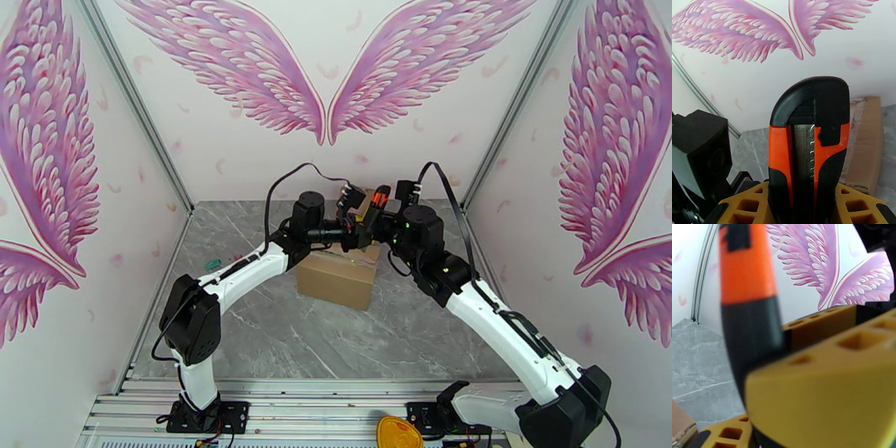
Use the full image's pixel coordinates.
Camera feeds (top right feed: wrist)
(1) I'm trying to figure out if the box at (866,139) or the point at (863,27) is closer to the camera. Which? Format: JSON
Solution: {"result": "box at (866,139)"}
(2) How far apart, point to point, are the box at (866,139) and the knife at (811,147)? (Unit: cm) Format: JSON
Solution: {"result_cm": 25.9}
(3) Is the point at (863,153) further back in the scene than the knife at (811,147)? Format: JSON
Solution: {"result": true}
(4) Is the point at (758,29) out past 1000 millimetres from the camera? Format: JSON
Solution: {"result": false}
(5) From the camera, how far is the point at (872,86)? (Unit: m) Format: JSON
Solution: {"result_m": 0.452}
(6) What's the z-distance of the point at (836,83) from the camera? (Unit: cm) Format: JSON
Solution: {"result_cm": 6.1}
